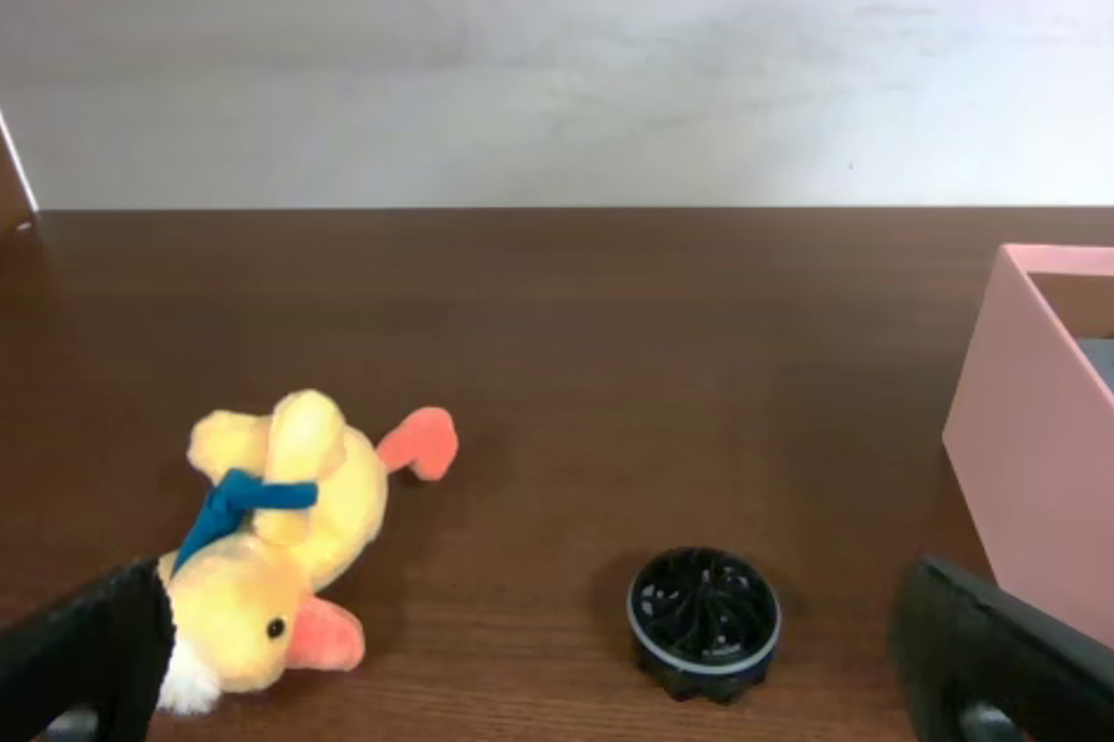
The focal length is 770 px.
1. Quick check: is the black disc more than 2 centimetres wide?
Yes
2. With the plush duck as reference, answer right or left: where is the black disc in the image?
right
